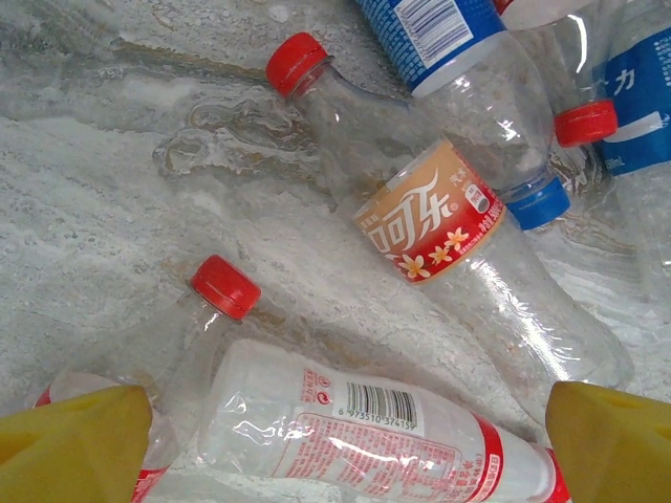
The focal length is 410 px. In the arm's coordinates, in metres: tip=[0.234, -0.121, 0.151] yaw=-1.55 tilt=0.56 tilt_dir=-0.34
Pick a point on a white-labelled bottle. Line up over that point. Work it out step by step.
White-labelled bottle: pixel (367, 430)
Going straight down, the gripper lands at: (292, 333)
Error right in the image: about 0.027 m
Error up in the image: about -0.036 m
Image right, in the arm's axes = (cos(yaw), sin(yaw)) = (cos(-1.55), sin(-1.55)) = (0.021, -1.000)
Image up, in the arm's axes = (-sin(yaw), cos(yaw)) = (1.000, 0.021)
Move = error right * image right + error up * image up = 0.027 * (0.021, -1.000) + (-0.036) * (1.000, 0.021) = (-0.035, -0.028) m
New position = tip + move = (0.234, -0.121) + (-0.035, -0.028) = (0.199, -0.149) m
Distance to move = sqrt((-0.035)^2 + (-0.028)^2) = 0.045 m
Already lined up (within 0.02 m)? 0.045 >= 0.02, so no
